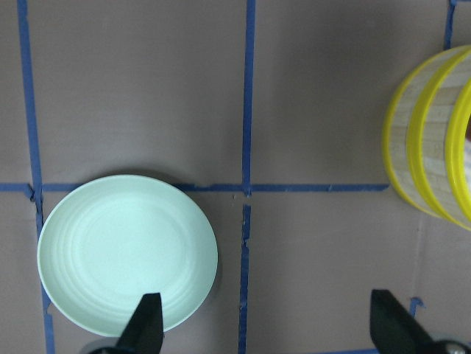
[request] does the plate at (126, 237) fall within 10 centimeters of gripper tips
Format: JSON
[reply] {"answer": false}
